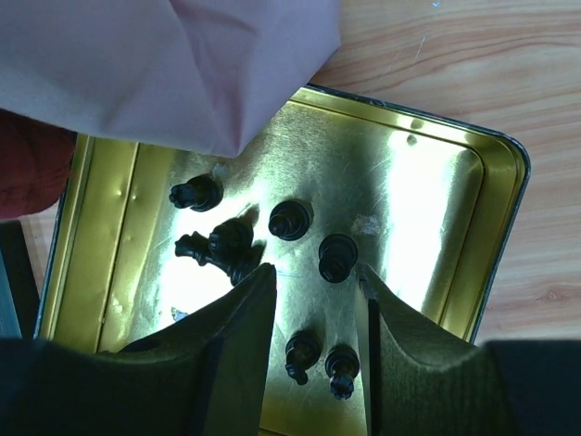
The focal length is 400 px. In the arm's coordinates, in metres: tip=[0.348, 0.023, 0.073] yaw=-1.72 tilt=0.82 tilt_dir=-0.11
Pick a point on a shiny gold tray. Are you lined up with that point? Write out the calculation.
Shiny gold tray: at (409, 178)
Going straight down, the gripper lands at: (322, 257)
Offset right in the image ≈ 0.041 m
Offset up in the image ≈ 0.037 m
Image right, in the arm's axes = (cos(yaw), sin(yaw)) = (cos(-1.72), sin(-1.72)) = (-0.149, -0.989)
Image up, in the arm's axes = (-sin(yaw), cos(yaw)) = (0.989, -0.149)
Move = offset right * image right + offset up * image up = 0.041 * (-0.149, -0.989) + 0.037 * (0.989, -0.149) = (0.030, -0.046) m
Target = tip + move = (0.348, 0.023) + (0.030, -0.046) = (0.378, -0.023) m
Distance to move = sqrt(0.030^2 + (-0.046)^2) = 0.055 m
Lined up (within 0.02 m)? 0.055 >= 0.02, so no
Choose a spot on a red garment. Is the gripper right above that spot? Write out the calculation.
Red garment: at (6, 152)
Going straight down, the gripper lands at: (322, 257)
Offset right in the image ≈ -0.088 m
Offset up in the image ≈ 0.041 m
Image right, in the arm's axes = (cos(yaw), sin(yaw)) = (cos(-1.72), sin(-1.72)) = (-0.149, -0.989)
Image up, in the arm's axes = (-sin(yaw), cos(yaw)) = (0.989, -0.149)
Move = offset right * image right + offset up * image up = -0.088 * (-0.149, -0.989) + 0.041 * (0.989, -0.149) = (0.054, 0.081) m
Target = tip + move = (0.348, 0.023) + (0.054, 0.081) = (0.402, 0.104) m
Distance to move = sqrt(0.054^2 + 0.081^2) = 0.097 m
Lined up (within 0.02 m)? 0.097 >= 0.02, so no
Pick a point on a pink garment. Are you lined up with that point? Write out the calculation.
Pink garment: at (174, 73)
Going straight down, the gripper lands at: (322, 257)
Offset right in the image ≈ -0.029 m
Offset up in the image ≈ 0.057 m
Image right, in the arm's axes = (cos(yaw), sin(yaw)) = (cos(-1.72), sin(-1.72)) = (-0.149, -0.989)
Image up, in the arm's axes = (-sin(yaw), cos(yaw)) = (0.989, -0.149)
Move = offset right * image right + offset up * image up = -0.029 * (-0.149, -0.989) + 0.057 * (0.989, -0.149) = (0.061, 0.020) m
Target = tip + move = (0.348, 0.023) + (0.061, 0.020) = (0.409, 0.043) m
Distance to move = sqrt(0.061^2 + 0.020^2) = 0.064 m
Lined up (within 0.02 m)? 0.064 >= 0.02, so no
